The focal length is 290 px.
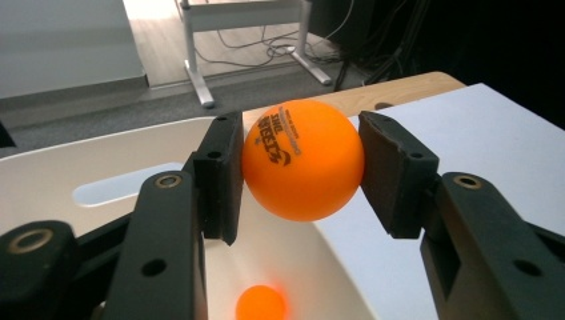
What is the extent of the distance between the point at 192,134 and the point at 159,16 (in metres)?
2.761

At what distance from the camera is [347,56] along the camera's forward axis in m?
2.125

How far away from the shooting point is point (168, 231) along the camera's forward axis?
60 millimetres

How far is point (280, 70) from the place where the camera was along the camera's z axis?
6.679 feet

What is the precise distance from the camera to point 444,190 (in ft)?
0.246

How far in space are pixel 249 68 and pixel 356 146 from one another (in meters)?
2.011

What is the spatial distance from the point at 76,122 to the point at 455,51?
1906 millimetres

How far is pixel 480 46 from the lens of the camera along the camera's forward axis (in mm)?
1288

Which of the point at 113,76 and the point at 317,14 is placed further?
the point at 317,14

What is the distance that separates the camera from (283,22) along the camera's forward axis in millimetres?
1874

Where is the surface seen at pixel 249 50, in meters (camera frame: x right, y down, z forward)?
(-0.247, -0.840, 2.200)

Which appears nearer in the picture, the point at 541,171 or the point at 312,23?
the point at 541,171

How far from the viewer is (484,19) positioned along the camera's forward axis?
4.079 ft

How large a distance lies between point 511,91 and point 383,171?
149.5 centimetres

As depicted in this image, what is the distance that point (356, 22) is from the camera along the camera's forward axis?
6.048 feet

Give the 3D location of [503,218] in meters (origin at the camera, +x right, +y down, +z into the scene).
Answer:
(0.050, 0.013, 0.064)

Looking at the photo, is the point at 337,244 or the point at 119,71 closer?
the point at 337,244
